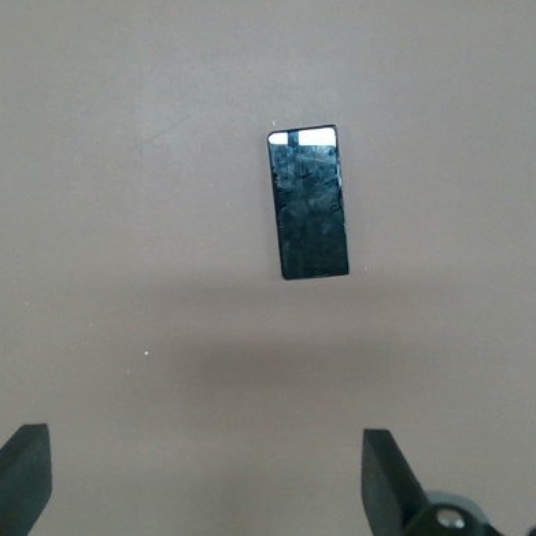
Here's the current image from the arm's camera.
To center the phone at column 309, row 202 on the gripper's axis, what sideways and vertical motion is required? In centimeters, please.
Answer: Move the gripper 8.0 cm right and 6.1 cm up.
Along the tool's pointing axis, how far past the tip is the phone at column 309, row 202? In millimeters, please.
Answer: 399 mm.
